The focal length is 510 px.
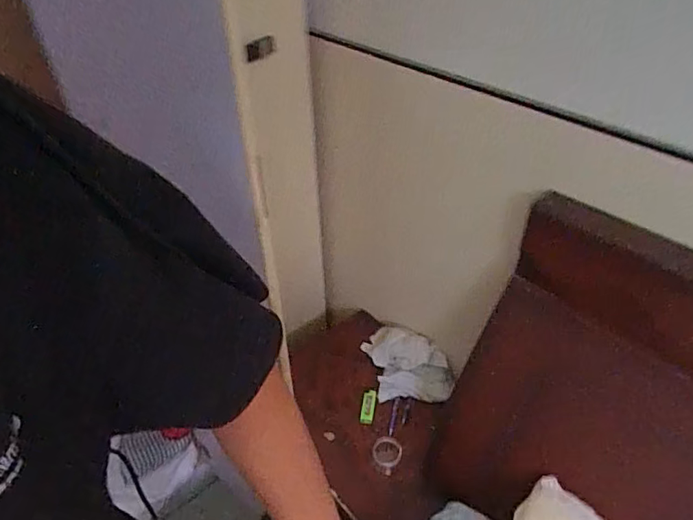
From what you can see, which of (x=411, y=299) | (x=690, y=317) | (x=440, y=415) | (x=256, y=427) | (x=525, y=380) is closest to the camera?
(x=256, y=427)

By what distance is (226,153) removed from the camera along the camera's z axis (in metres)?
0.505

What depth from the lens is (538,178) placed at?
71.8cm

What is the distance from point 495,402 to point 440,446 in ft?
0.460

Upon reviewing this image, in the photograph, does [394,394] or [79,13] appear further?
[394,394]

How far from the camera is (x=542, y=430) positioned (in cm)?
80.9

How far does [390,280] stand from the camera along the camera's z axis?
1089 mm

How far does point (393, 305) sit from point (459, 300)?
0.522 feet

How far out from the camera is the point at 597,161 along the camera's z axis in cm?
65.7

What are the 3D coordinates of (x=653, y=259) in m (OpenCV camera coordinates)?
(0.397, 0.000, 0.658)

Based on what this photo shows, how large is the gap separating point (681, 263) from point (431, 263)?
0.439m

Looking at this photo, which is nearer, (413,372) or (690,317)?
(690,317)

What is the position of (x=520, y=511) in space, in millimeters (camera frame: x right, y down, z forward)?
(237, 343, 694)

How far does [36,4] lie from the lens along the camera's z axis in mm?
458

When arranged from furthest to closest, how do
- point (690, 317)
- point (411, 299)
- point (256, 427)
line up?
point (411, 299) > point (690, 317) > point (256, 427)

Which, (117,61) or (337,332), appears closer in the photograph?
(117,61)

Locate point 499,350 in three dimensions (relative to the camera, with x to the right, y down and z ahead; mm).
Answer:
(260, 154, 863)

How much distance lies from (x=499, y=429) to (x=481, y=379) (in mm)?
89

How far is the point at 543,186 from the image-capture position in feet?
2.350

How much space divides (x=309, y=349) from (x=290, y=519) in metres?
0.724

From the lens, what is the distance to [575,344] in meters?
0.759

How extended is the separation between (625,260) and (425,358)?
1.516 feet

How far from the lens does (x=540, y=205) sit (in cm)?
71.5
